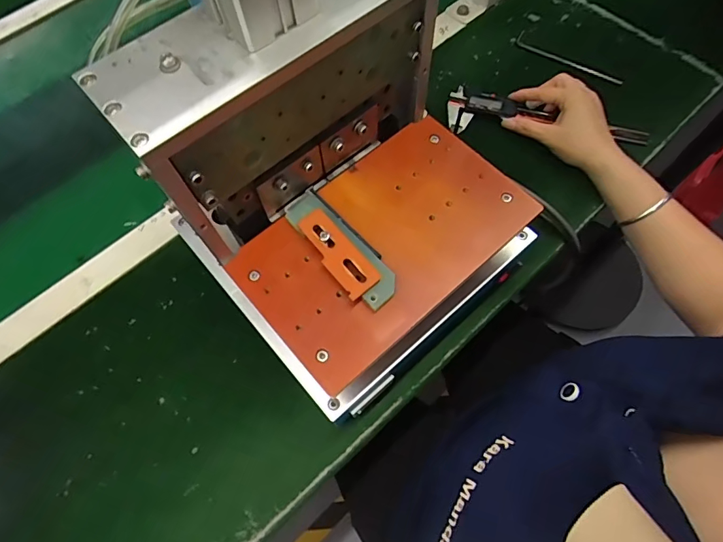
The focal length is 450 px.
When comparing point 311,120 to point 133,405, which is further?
point 133,405

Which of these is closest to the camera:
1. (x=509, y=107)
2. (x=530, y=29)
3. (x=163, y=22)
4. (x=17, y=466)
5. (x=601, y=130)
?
(x=163, y=22)

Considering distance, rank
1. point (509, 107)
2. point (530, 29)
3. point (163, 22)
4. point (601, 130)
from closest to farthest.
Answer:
point (163, 22) → point (601, 130) → point (509, 107) → point (530, 29)

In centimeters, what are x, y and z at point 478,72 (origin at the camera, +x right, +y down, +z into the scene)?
(15.3, -26.0, 58.4)

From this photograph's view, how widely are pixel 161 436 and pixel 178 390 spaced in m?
0.043

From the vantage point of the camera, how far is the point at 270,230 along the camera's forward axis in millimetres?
365

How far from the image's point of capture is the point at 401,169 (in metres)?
0.383

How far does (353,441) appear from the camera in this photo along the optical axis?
408mm

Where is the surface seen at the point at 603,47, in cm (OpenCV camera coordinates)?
(32.1, -29.6, 59.1)

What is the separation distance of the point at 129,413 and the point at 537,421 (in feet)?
1.193

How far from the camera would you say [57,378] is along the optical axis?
436mm

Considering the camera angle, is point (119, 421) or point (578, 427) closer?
point (578, 427)

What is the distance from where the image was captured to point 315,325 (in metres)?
0.340

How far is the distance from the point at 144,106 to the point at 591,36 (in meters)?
0.598

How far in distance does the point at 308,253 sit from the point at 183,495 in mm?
244

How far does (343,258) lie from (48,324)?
0.333m

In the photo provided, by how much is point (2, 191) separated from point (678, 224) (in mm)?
762

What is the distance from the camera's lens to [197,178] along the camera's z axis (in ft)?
0.891

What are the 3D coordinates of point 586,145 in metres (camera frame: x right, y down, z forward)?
(0.242, -0.135, 0.481)

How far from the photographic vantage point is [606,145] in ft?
1.574

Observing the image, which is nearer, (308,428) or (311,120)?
(311,120)

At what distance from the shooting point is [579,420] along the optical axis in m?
0.253

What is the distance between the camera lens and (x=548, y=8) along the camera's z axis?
623mm
